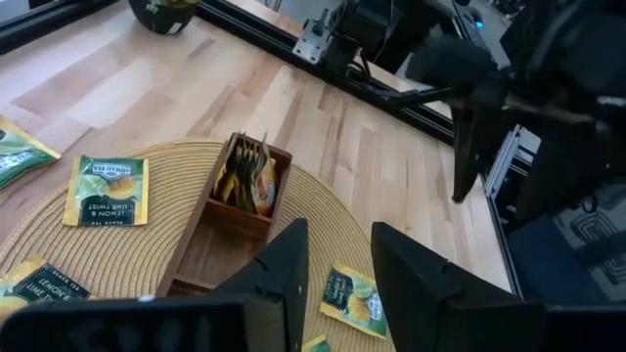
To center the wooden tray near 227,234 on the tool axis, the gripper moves 101 millimetres to the left and 109 millimetres down.
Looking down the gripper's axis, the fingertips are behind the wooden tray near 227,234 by 189 millimetres.
